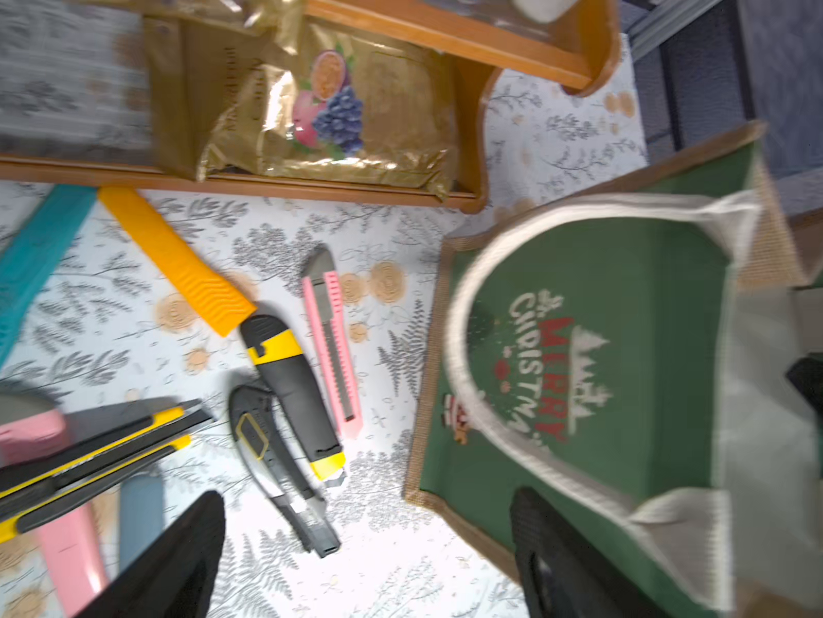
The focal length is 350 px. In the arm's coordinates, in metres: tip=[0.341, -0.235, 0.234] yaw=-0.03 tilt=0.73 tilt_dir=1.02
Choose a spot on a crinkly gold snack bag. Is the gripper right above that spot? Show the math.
Crinkly gold snack bag: pixel (335, 107)
Going straight down, the gripper lands at: (262, 410)
Error right in the image ≈ 0.043 m
Error up in the image ≈ 0.228 m
Image right, in the arm's axes = (cos(yaw), sin(yaw)) = (cos(-0.03), sin(-0.03)) = (1.000, -0.030)
Image up, in the arm's axes = (-sin(yaw), cos(yaw)) = (0.030, 1.000)
Move = error right × image right + error up × image up = 0.043 × (1.000, -0.030) + 0.228 × (0.030, 1.000) = (0.050, 0.227) m
Goal = tip + move = (0.341, -0.235) + (0.050, 0.227) = (0.391, -0.008) m
Length of the move = √(0.050² + 0.227²) = 0.232 m
Lined up (within 0.02 m)? 0.232 ≥ 0.02, so no
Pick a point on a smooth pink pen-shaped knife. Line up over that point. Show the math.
Smooth pink pen-shaped knife: pixel (67, 535)
Going straight down, the gripper lands at: (262, 410)
Error right in the image ≈ -0.123 m
Error up in the image ≈ -0.073 m
Image right, in the arm's axes = (cos(yaw), sin(yaw)) = (cos(-0.03), sin(-0.03)) = (1.000, -0.030)
Image up, in the arm's axes = (-sin(yaw), cos(yaw)) = (0.030, 1.000)
Move = error right × image right + error up × image up = -0.123 × (1.000, -0.030) + (-0.073) × (0.030, 1.000) = (-0.125, -0.069) m
Goal = tip + move = (0.341, -0.235) + (-0.125, -0.069) = (0.216, -0.304) m
Length of the move = √((-0.125)² + (-0.069)²) = 0.143 m
Lined up to begin with (within 0.02 m)? 0.143 ≥ 0.02, so no
